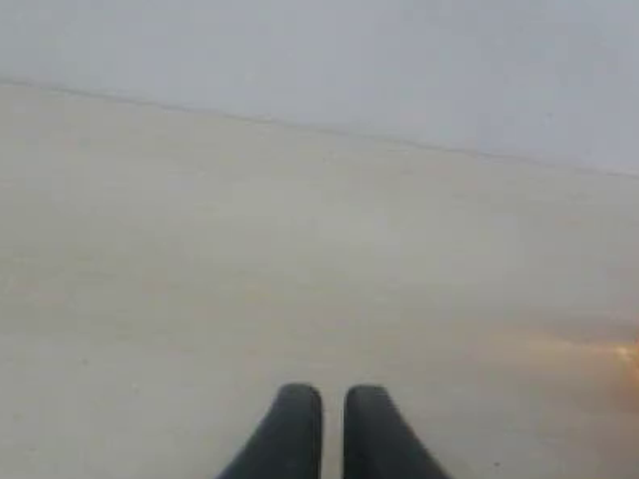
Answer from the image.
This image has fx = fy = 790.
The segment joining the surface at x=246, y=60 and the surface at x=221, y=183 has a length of 5in.
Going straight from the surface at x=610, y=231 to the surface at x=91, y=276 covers 15in.
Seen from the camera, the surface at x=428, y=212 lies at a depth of 23in.
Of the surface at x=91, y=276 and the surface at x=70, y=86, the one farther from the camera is the surface at x=70, y=86.
